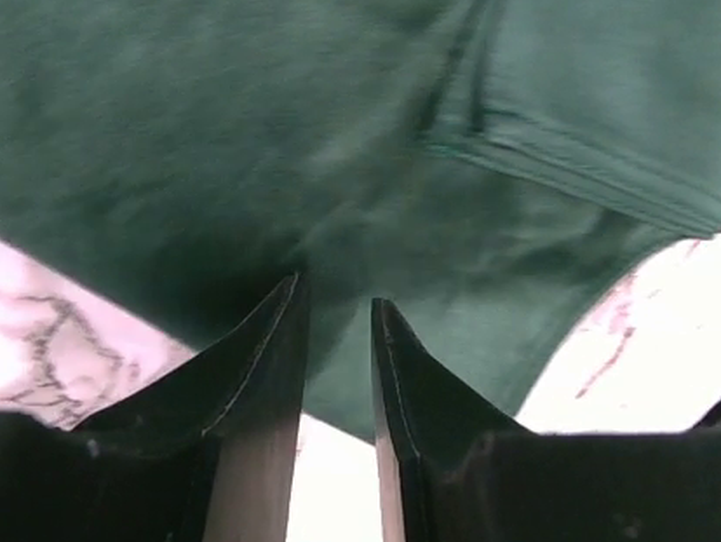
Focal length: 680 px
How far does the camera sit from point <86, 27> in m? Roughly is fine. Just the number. 0.11
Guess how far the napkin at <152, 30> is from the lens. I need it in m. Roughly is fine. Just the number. 0.11
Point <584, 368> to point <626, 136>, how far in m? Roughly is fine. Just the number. 0.09
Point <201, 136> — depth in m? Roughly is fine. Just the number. 0.13
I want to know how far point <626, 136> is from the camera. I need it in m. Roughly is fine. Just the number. 0.14
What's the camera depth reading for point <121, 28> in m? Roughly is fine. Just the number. 0.11
